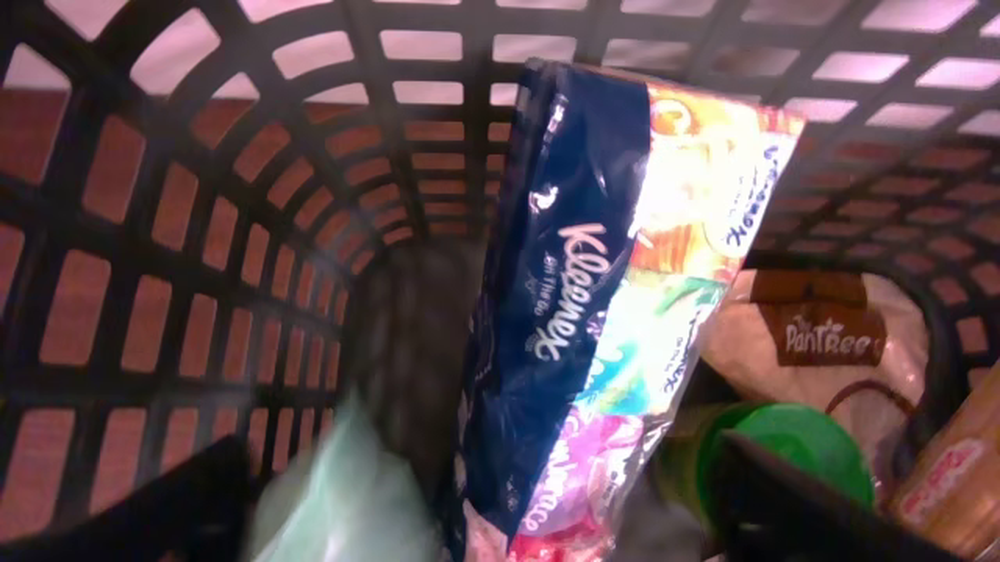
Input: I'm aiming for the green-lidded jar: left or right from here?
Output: Right, as far as I can tell.
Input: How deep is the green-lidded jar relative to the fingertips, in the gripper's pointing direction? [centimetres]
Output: Looks like 9.9 cm.
